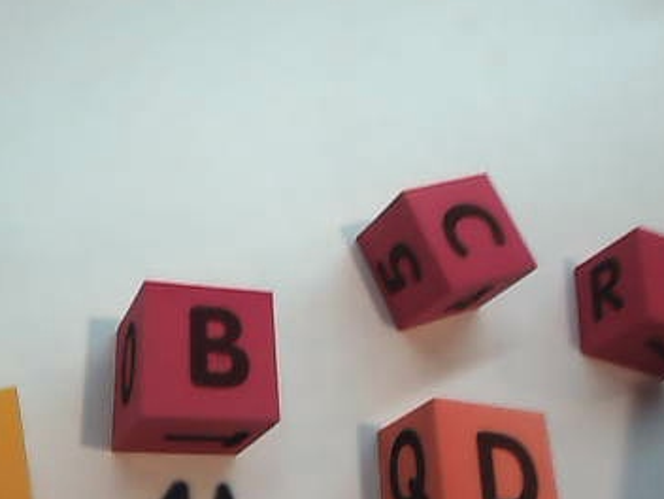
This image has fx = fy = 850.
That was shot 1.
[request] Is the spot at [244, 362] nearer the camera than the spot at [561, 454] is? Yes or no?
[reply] Yes.
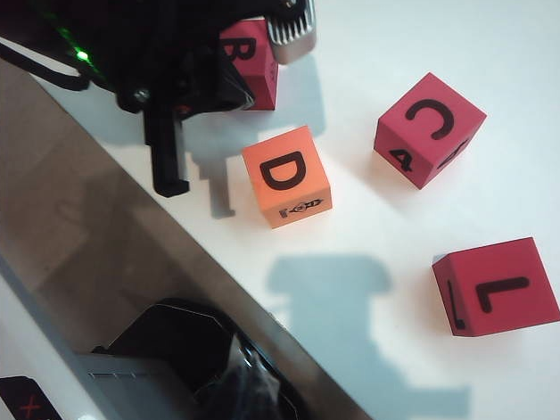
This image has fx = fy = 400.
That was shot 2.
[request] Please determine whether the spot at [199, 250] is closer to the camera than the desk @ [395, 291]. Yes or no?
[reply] No.
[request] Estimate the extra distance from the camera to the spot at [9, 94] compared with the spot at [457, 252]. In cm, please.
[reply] Roughly 116.1 cm.
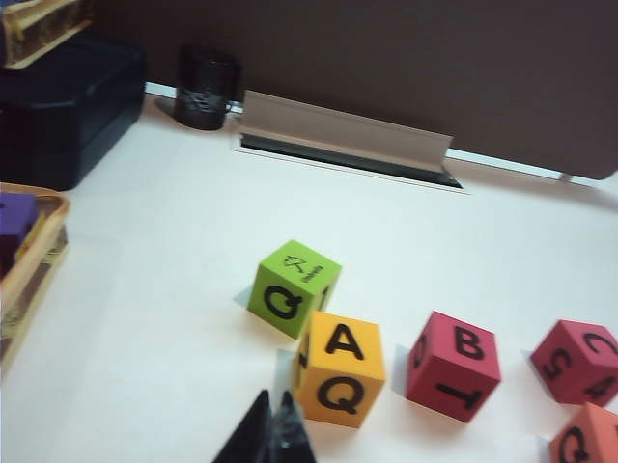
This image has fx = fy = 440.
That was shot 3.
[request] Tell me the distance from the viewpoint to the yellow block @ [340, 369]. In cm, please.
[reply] Roughly 27.2 cm.
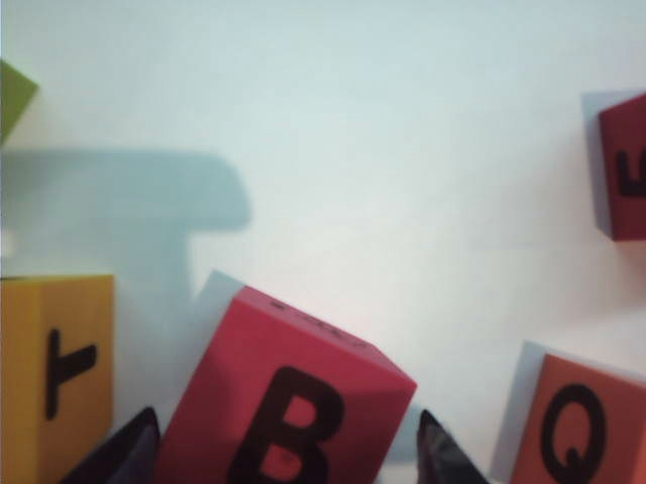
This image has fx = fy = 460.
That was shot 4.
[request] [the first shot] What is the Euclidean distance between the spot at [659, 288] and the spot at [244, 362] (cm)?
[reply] Roughly 21.4 cm.
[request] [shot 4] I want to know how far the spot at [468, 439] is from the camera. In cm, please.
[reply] Roughly 16.6 cm.
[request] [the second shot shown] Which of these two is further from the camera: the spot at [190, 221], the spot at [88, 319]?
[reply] The spot at [88, 319].
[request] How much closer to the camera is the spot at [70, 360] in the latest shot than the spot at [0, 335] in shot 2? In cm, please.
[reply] 21.3 cm.
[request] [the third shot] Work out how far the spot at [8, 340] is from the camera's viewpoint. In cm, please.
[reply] Roughly 27.2 cm.
